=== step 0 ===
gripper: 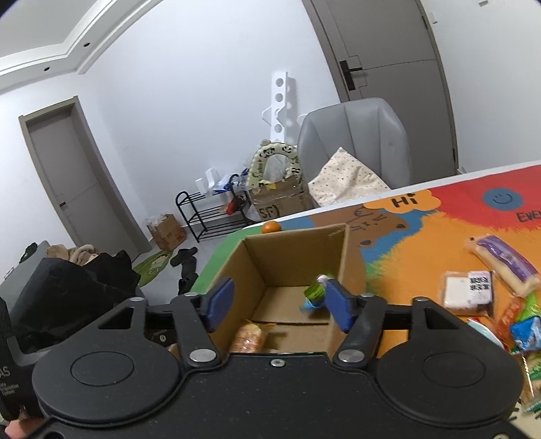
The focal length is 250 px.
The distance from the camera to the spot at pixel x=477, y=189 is 411 millimetres.
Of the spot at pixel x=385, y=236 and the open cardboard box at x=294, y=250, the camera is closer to the open cardboard box at x=294, y=250.
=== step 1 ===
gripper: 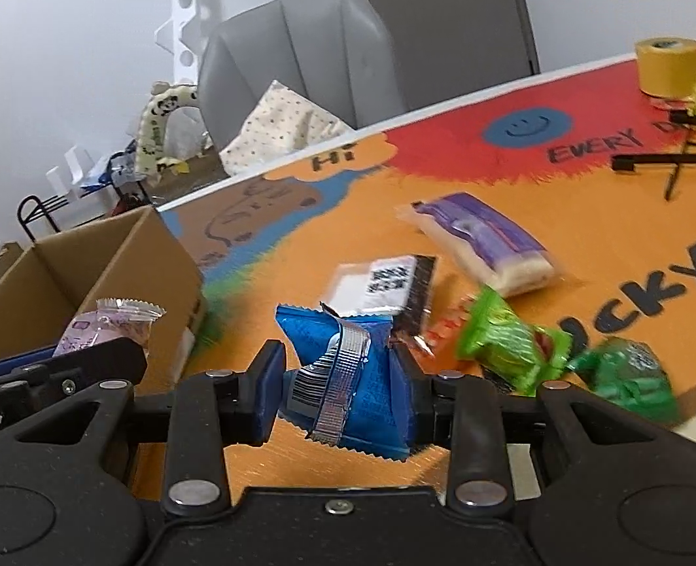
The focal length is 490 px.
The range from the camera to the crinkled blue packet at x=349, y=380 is 137 millimetres.
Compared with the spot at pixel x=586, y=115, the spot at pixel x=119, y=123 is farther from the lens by 1495 millimetres.
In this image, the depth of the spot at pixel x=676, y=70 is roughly 388 millimetres.
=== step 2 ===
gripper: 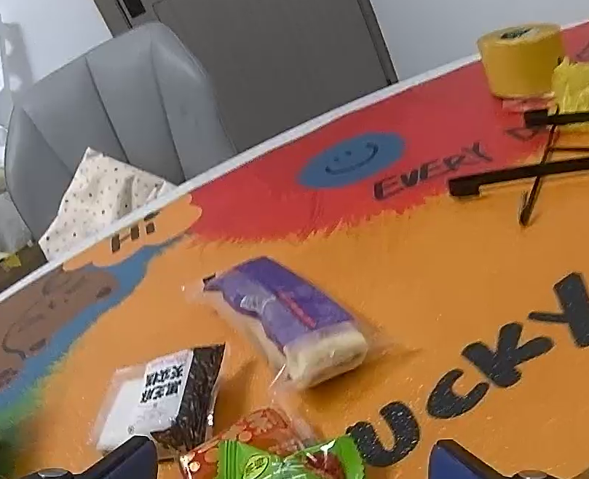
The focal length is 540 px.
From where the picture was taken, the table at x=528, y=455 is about 188 millimetres away.
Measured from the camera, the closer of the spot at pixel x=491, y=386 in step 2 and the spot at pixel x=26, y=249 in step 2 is the spot at pixel x=491, y=386 in step 2.
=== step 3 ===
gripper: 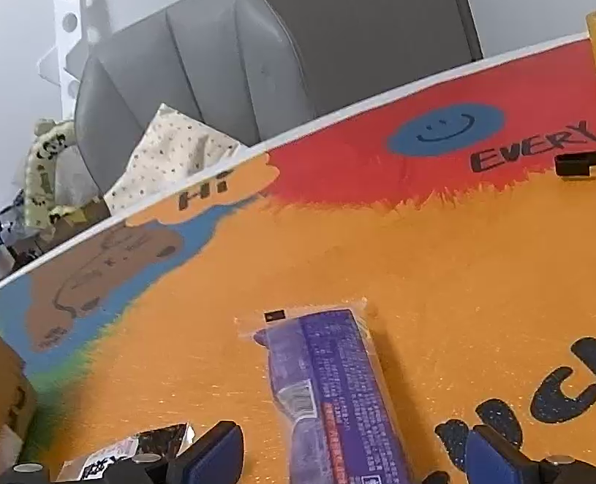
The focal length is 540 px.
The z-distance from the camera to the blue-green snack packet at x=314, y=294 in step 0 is 307 millimetres.
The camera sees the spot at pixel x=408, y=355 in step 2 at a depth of 259 millimetres.
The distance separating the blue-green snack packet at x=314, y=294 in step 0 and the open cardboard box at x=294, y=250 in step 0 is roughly 68 millimetres.
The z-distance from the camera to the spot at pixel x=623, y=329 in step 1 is 248 millimetres.
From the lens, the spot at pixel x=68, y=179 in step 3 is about 1700 millimetres away.
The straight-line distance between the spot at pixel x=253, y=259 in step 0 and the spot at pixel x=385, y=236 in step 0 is 232 millimetres.
